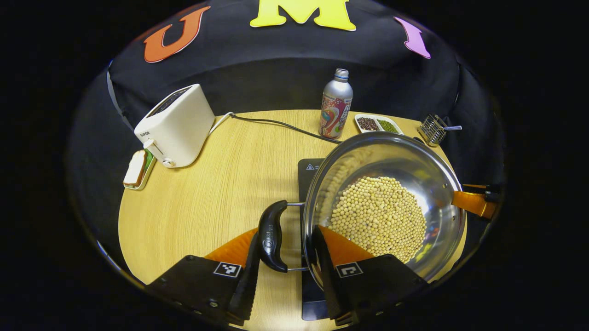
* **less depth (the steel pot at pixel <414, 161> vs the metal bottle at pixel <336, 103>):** The steel pot
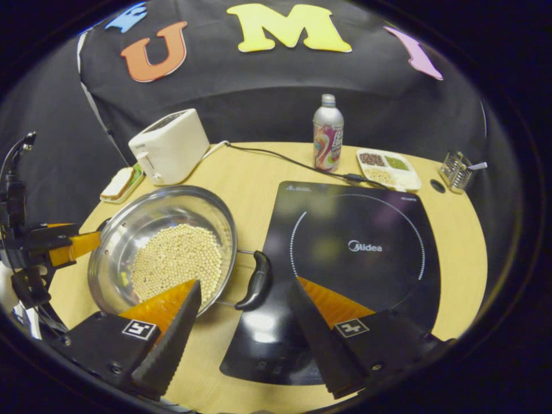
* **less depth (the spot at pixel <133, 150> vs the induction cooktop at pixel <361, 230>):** The induction cooktop at pixel <361, 230>
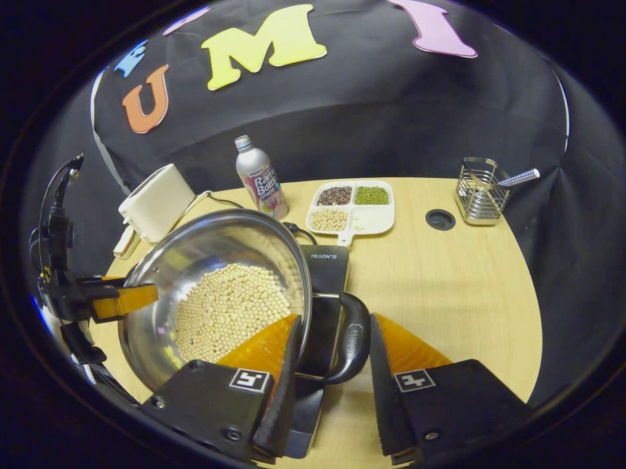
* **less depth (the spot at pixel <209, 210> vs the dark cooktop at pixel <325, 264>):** The dark cooktop at pixel <325, 264>
